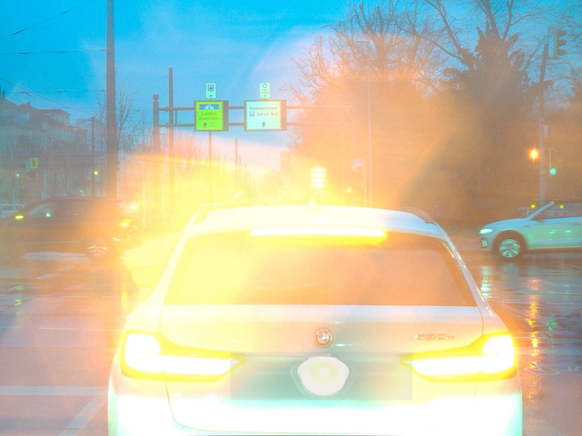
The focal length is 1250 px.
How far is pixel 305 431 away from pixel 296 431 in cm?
4

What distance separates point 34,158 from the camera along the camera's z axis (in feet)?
160

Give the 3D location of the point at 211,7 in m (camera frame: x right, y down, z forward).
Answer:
(-4.38, -11.53, 68.53)

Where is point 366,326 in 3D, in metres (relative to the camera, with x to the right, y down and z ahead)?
(0.29, 0.43, 4.90)

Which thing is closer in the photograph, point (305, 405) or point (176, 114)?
point (305, 405)

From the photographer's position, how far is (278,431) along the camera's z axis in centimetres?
485

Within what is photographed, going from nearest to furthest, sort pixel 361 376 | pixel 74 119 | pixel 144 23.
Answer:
pixel 361 376 → pixel 74 119 → pixel 144 23

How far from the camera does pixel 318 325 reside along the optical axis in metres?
4.87

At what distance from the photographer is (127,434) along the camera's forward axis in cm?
488

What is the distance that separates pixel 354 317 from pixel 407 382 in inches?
13.0

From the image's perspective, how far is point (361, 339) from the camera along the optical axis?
4871 millimetres

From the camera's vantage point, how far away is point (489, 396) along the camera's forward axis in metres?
4.89

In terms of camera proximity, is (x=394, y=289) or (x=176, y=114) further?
(x=176, y=114)

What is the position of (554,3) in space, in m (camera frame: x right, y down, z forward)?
(3.50, -2.83, 16.57)

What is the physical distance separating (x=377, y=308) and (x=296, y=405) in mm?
496

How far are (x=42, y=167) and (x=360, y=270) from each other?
44730mm

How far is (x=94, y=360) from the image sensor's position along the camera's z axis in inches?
193

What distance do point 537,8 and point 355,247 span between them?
12474 millimetres

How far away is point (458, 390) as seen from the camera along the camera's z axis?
15.9ft

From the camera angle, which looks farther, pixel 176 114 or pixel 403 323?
pixel 176 114

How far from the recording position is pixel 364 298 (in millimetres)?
4896

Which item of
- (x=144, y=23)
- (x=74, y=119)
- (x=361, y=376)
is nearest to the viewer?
(x=361, y=376)

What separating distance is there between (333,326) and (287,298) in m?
0.21
